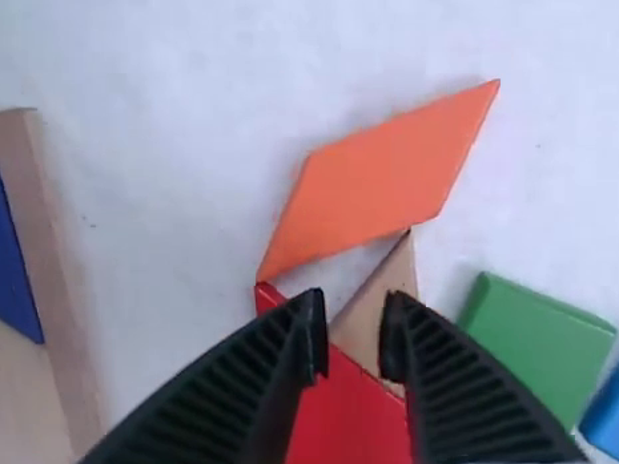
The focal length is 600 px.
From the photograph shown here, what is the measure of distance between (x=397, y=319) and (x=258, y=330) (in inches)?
1.08

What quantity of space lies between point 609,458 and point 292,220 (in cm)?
10.6

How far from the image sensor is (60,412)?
17.0cm

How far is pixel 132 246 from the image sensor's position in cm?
16.3

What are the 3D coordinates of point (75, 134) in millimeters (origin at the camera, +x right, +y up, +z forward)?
(-59, 25, 158)

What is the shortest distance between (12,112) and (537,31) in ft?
0.420

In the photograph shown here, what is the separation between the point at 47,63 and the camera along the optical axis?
15.6cm

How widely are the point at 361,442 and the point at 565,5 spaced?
12.0cm

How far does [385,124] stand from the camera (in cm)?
14.3

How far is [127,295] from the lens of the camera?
16.5 cm

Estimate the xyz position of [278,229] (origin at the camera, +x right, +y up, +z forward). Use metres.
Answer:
(-0.008, 0.001, 0.152)

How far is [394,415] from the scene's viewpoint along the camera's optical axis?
155 mm

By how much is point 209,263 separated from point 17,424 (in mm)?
70

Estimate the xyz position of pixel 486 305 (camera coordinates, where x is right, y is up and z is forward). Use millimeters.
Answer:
(43, -18, 144)

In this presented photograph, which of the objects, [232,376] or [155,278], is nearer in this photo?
[232,376]

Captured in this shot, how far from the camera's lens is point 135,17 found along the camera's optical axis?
0.496ft

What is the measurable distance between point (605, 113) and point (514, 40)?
0.094 feet

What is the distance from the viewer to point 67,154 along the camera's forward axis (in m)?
0.159

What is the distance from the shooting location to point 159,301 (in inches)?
6.48

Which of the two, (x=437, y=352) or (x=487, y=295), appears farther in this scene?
(x=487, y=295)

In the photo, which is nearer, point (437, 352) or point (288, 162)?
point (437, 352)
